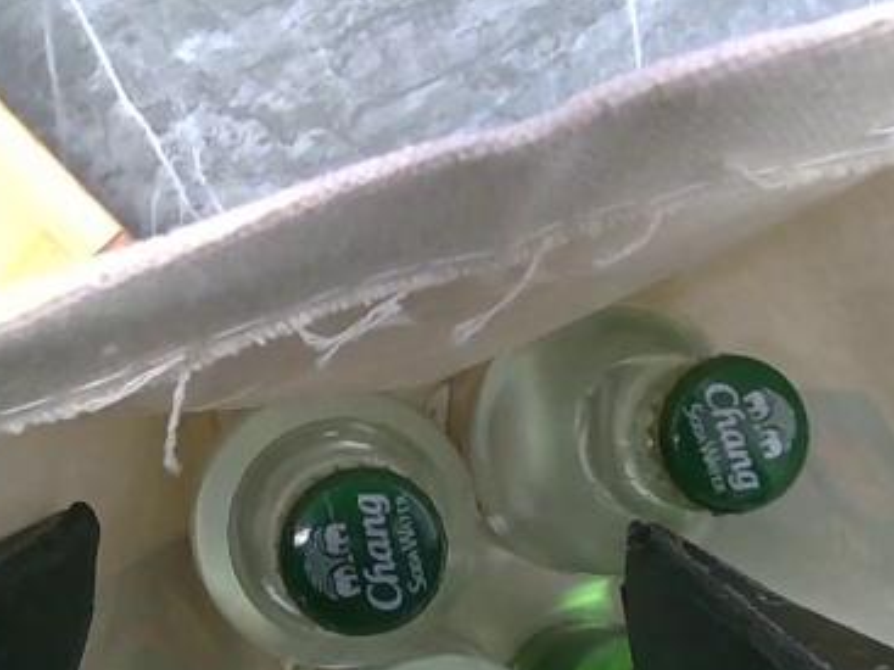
Reading the scene left to right like a line of text, which comes first, the green-capped bottle near (334, 517) or the green bottle near (578, 668)?
The green-capped bottle
Would it be a mistake to describe the green bottle near (578, 668) as being to the right of the green-capped bottle near (334, 517) in this photo?
No
Suppose someone stood far beyond both objects, looking straight back toward the camera. Which would be nearer to them, the green-capped bottle near (334, 517) or the green bottle near (578, 668)?
The green bottle
Suppose a lens blur is added that grows stronger with distance from the camera. Which of the green-capped bottle near (334, 517) or the green bottle near (578, 668) would be more blurred?
The green bottle
